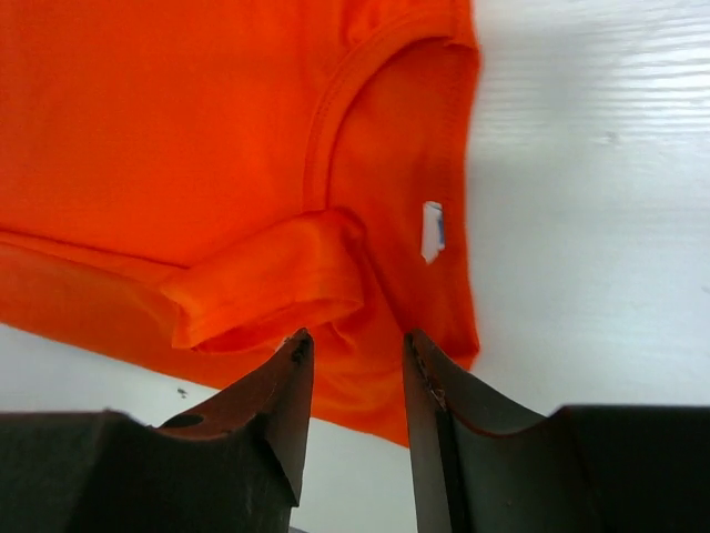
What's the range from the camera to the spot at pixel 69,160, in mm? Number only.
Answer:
301
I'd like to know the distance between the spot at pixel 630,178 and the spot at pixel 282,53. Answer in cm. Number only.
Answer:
17.1
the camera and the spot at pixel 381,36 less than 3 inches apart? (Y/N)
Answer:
N
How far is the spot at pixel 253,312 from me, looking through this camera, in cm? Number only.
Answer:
24.7
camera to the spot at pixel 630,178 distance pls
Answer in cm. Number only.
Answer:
18.1
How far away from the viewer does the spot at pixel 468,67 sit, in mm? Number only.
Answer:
186
